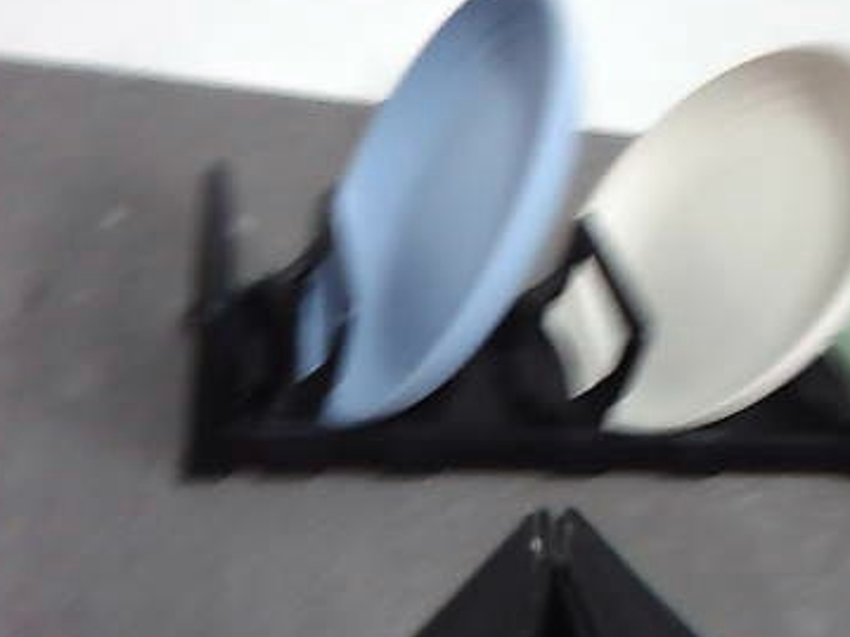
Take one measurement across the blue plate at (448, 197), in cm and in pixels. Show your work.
Real size ≈ 18.4 cm
Opposite edges: (331, 423), (555, 3)
Size in pixels = sqrt((555 - 331)^2 + (423 - 3)^2) = 476 px
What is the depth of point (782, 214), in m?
0.498
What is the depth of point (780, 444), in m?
0.511
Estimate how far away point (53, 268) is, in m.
0.512
